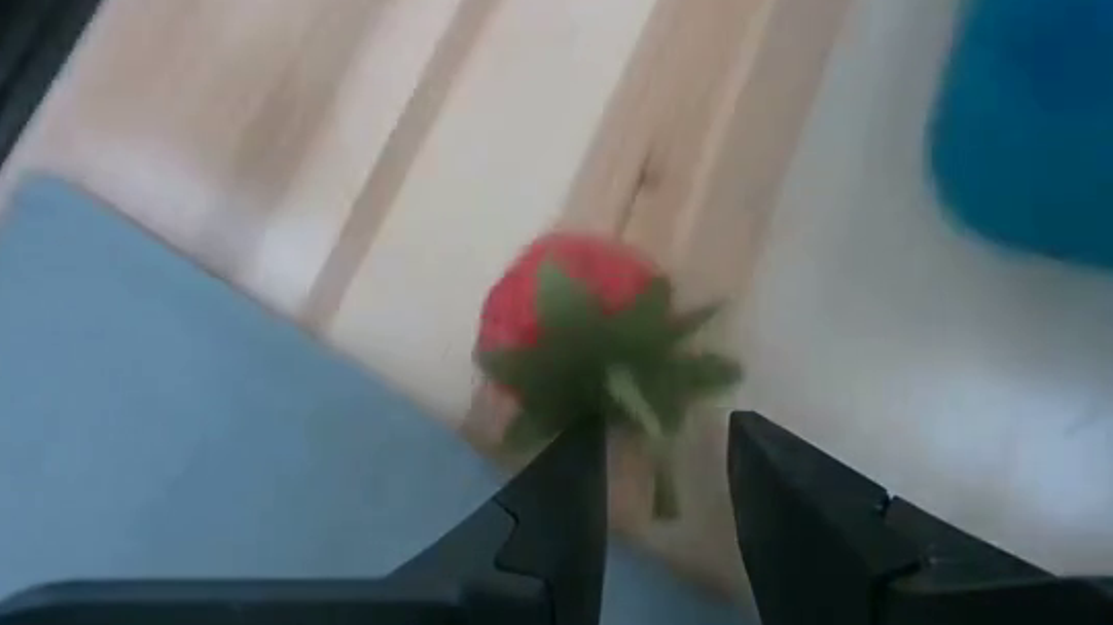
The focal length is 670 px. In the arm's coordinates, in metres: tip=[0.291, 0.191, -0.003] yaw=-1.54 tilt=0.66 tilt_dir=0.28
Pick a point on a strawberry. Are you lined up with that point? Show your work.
Strawberry: at (570, 329)
Going straight down, the gripper lands at: (674, 439)
Gap right in the image: about -0.018 m
Gap up in the image: about 0.020 m
Image right, in the arm's axes = (cos(yaw), sin(yaw)) = (cos(-1.54), sin(-1.54)) = (0.031, -1.000)
Image up, in the arm's axes = (-sin(yaw), cos(yaw)) = (1.000, 0.031)
Move = gap right * image right + gap up * image up = -0.018 * (0.031, -1.000) + 0.020 * (1.000, 0.031) = (0.019, 0.019) m
New position = tip + move = (0.291, 0.191) + (0.019, 0.019) = (0.310, 0.210) m
Length of the move = sqrt(0.019^2 + 0.019^2) = 0.027 m
Lined up (within 0.02 m)? 0.027 >= 0.02, so no
